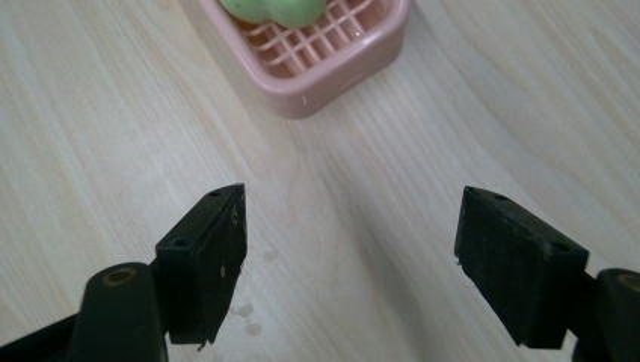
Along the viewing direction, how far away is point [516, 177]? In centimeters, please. Approximately 16.7 cm.
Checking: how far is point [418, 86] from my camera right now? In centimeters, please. Approximately 17.5 cm.
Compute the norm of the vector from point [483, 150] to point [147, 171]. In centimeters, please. Approximately 18.2 cm.
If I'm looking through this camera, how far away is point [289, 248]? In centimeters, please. Approximately 17.2 cm.
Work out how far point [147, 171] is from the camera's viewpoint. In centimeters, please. Approximately 18.3 cm.
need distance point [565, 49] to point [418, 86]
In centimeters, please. Approximately 7.8 cm.
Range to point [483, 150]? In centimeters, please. Approximately 16.9 cm.
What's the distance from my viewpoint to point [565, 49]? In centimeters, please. Approximately 17.1 cm.
